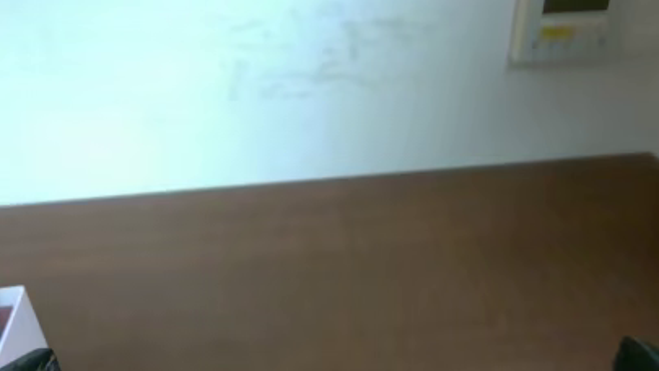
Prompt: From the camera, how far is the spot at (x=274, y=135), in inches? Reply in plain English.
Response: The spot at (x=274, y=135) sits 25.2 inches from the camera.

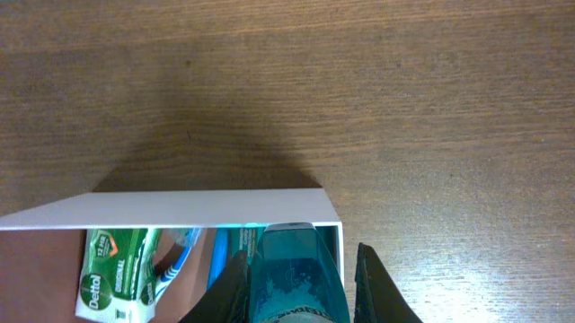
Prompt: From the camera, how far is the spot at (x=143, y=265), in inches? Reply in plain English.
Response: The spot at (x=143, y=265) sits 8.1 inches from the camera.

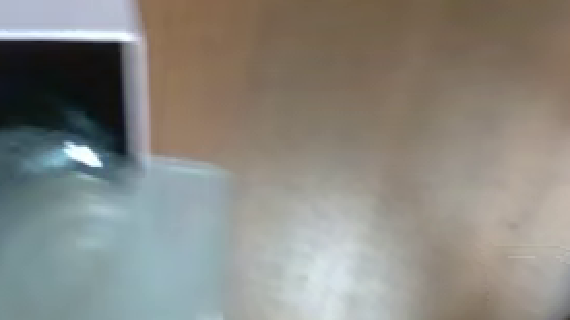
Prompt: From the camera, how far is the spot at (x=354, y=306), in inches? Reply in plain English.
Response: The spot at (x=354, y=306) sits 14.4 inches from the camera.

